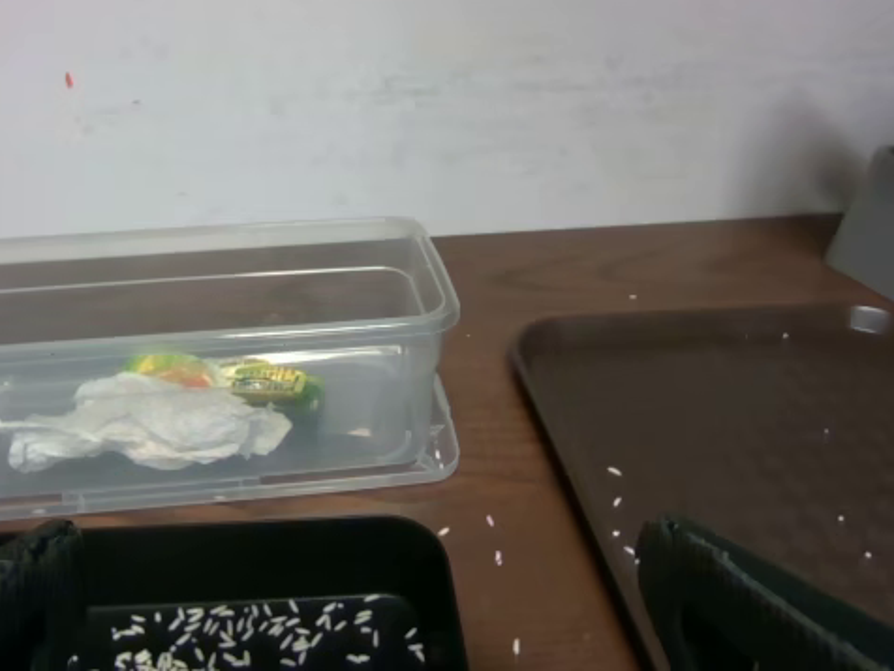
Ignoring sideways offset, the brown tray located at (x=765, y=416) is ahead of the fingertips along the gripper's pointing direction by 0.23 meters.
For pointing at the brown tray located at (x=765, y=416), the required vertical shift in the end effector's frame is down.
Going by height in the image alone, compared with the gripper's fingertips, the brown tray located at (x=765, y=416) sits higher.
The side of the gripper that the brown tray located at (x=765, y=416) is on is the right.
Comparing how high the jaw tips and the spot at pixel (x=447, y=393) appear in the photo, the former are lower.
